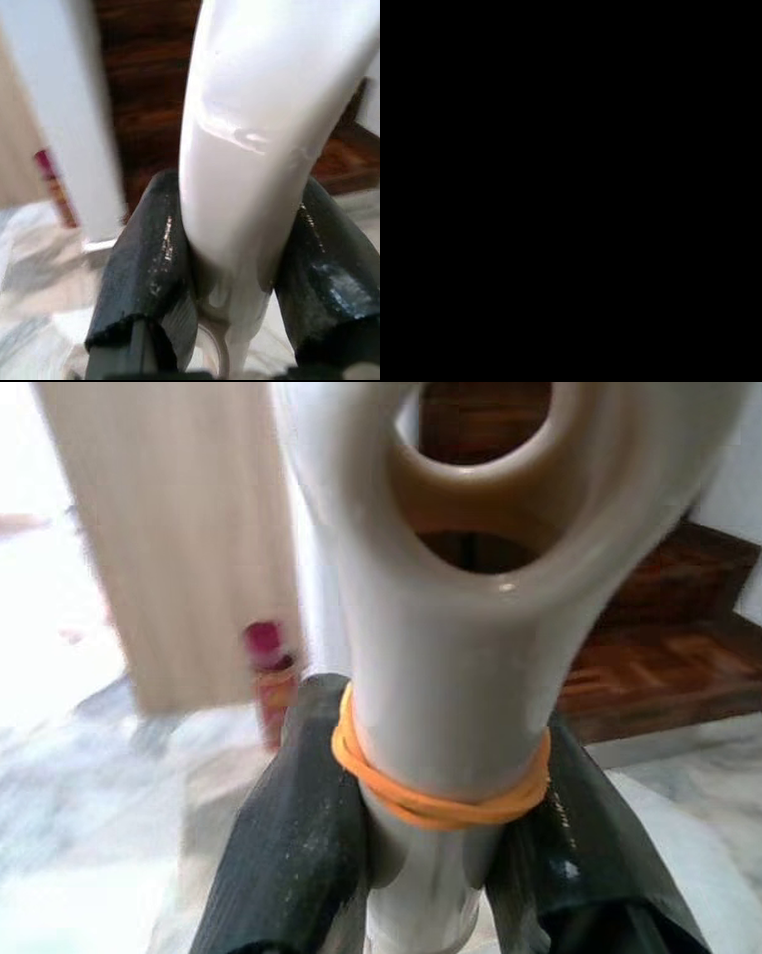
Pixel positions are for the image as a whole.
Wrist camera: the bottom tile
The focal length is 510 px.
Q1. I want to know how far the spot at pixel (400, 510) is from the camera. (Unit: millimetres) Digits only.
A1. 60

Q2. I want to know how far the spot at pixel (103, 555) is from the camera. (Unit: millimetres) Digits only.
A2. 1087

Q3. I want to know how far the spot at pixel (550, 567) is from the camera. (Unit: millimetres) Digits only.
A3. 62

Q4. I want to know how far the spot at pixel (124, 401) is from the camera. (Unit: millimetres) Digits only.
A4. 935

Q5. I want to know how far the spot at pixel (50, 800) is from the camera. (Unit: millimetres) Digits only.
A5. 1086

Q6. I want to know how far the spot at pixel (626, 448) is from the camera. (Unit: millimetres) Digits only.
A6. 56

